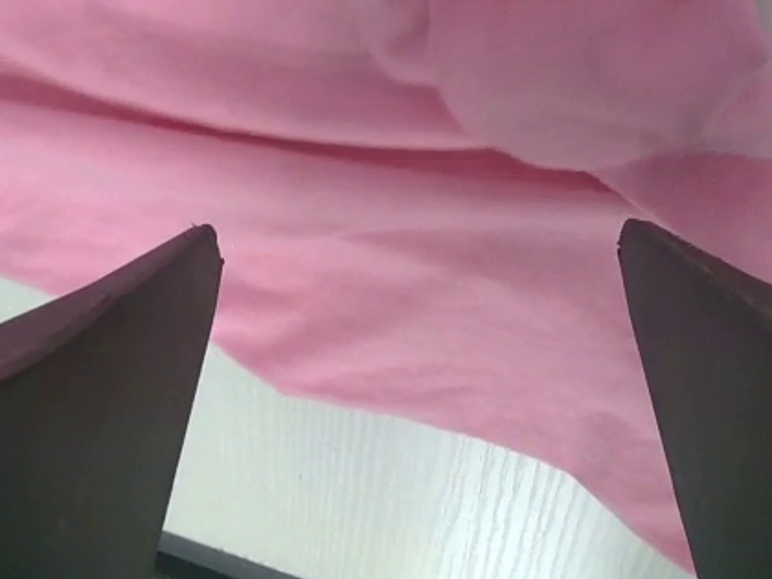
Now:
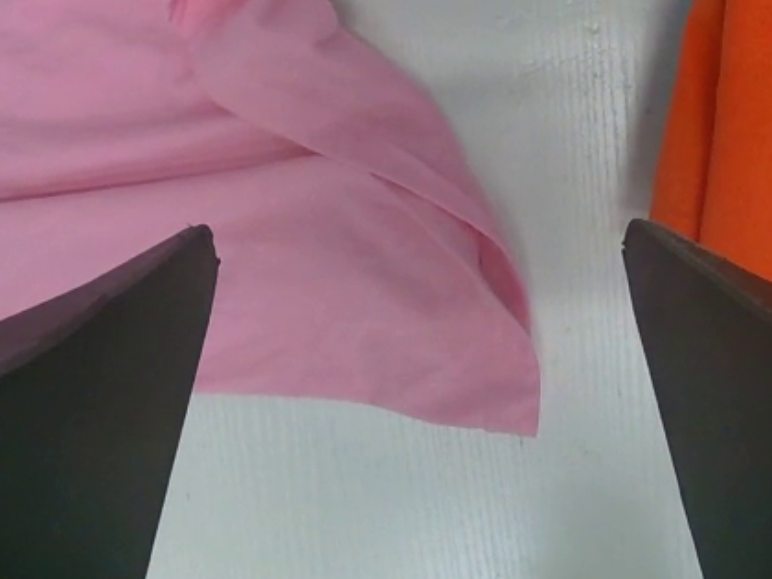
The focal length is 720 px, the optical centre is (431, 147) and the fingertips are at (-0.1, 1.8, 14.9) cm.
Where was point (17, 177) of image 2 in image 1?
[116, 99]
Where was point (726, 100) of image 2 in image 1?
out of view
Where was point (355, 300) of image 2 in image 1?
[594, 377]
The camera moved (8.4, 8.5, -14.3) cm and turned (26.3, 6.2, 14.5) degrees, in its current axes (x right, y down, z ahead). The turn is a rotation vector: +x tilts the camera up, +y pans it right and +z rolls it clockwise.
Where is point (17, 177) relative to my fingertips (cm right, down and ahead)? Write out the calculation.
In image 1: (116, 99)
Lens distortion: small
Without the rotation = (116, 99) rotated by (-26.3, -6.2, -14.5) degrees = (20, 560)
Parallax in y = 560 - 177 = 383 px
Pixels from centre = 560 - 147 = 413 px
Depth = (focal length · move down - pixels from centre · move ahead) / parallax = (720 · 8.5 - 413 · (-14.3)) / 383 = (6120 - (-5905.9)) / 383 = 12025.9 / 383 = 31.4 cm
Right of the camera ≈ -18.4 cm
Down from the camera ≈ 1.3 cm
From the fingertips = (right, down, depth) - fingertips = (-18.4, 1.3, 31.4) - (-0.1, 1.8, 14.9) = (-18.3, -0.5, 16.5) cm
Between the fingers? no
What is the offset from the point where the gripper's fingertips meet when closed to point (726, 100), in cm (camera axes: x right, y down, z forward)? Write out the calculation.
In image 1: out of view, so can't triangulate
Depth by eye ≈ 23.9 cm
Right of the camera = (x - centre x) · depth / focal length = (726 - 431) · 23.9 / 720 = 9.8 cm
Down from the camera = (y - centre y) · depth / focal length = (100 - 147) · 23.9 / 720 = -1.6 cm
From the fingertips = (right, down, depth) - fingertips = (9.8, -1.6, 23.9) - (-0.1, 1.8, 14.9) = (9.9, -3.4, 9.0) cm
Between the fingers? no
